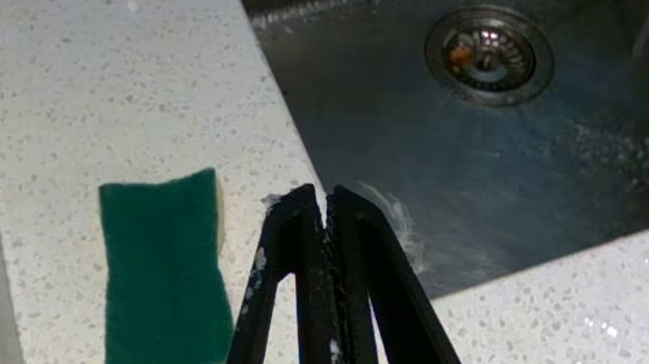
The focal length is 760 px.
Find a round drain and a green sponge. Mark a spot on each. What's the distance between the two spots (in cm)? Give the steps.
Round drain: pixel (487, 50), depth ≈ 71.0 cm
Green sponge: pixel (168, 321), depth ≈ 32.9 cm
Difference across the image ≈ 33.6 cm
Depth difference = 71.0 - 32.9 = 38.1 cm
Straight-line distance = √(difference across the image² + depth difference²) = √(33.6² + 38.1²) = 50.8 cm
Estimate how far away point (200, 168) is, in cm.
37.4
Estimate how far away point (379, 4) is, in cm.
73.2
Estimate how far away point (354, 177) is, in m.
0.640
